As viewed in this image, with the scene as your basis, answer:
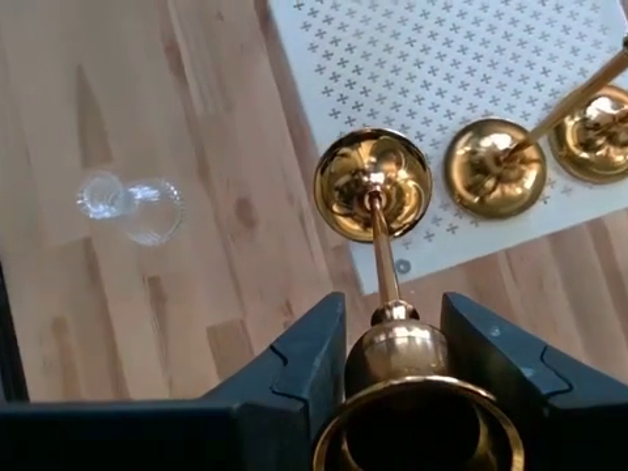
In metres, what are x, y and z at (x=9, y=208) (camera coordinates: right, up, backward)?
(-0.309, 0.028, -0.466)

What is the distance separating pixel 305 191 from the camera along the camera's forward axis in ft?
1.43

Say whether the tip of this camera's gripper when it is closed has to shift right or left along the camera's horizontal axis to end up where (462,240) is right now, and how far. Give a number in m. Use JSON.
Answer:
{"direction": "right", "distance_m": 0.074}

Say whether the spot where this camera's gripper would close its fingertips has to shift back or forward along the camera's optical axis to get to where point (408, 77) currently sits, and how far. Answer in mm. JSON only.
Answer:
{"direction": "forward", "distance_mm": 171}

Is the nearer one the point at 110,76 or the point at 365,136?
the point at 365,136

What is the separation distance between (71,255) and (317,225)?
25.1 centimetres

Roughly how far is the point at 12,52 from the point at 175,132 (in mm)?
198

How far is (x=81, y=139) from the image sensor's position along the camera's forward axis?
0.47m

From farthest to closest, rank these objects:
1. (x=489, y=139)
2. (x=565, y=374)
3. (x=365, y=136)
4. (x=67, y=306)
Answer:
(x=67, y=306) → (x=489, y=139) → (x=365, y=136) → (x=565, y=374)

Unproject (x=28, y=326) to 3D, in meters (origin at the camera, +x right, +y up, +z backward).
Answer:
(-0.283, -0.091, -0.453)

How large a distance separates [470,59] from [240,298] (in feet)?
0.98

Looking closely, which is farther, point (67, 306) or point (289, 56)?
point (67, 306)

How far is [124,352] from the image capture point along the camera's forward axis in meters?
0.44

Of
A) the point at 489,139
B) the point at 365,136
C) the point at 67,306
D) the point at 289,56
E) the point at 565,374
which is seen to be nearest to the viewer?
the point at 565,374

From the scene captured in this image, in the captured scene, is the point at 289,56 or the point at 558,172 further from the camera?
the point at 289,56

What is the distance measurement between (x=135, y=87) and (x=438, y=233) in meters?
0.37

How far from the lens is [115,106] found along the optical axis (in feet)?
1.52

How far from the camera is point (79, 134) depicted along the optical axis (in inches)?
18.35

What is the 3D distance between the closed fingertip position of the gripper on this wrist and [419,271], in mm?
165

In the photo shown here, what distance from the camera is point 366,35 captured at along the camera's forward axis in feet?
0.93

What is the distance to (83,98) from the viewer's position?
1.540 feet

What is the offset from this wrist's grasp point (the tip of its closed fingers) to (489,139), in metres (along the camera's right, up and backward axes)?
(0.091, 0.080, -0.154)

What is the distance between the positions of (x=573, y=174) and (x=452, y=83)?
100mm

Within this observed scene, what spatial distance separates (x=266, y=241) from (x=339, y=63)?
0.20 meters

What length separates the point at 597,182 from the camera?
10.12 inches

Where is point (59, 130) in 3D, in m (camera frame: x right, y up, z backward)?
(-0.263, 0.110, -0.469)

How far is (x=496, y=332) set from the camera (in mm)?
77
